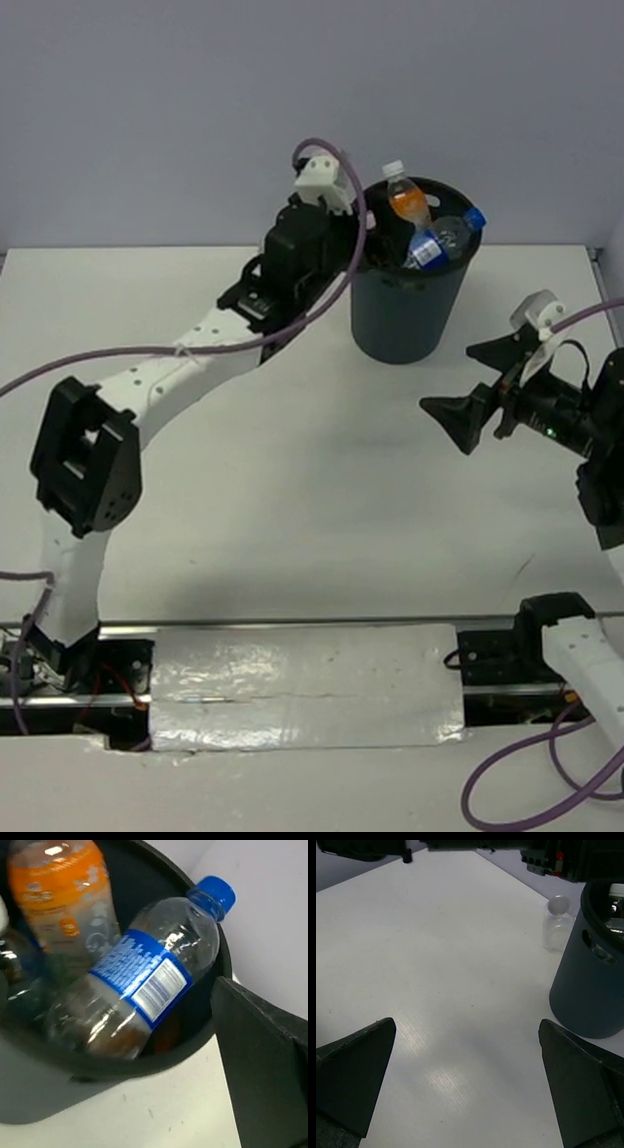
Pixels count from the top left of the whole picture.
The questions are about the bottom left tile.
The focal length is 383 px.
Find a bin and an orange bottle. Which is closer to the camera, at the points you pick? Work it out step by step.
Bin: pixel (152, 870), depth ≈ 29.4 cm
Orange bottle: pixel (59, 889), depth ≈ 23.1 cm
Comparison: 23.1 < 29.4
Closer to the camera: orange bottle
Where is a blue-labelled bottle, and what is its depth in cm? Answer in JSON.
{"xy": [143, 977], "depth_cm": 22.6}
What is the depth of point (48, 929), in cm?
25.1
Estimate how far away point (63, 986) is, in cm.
27.3
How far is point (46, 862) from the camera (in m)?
0.227
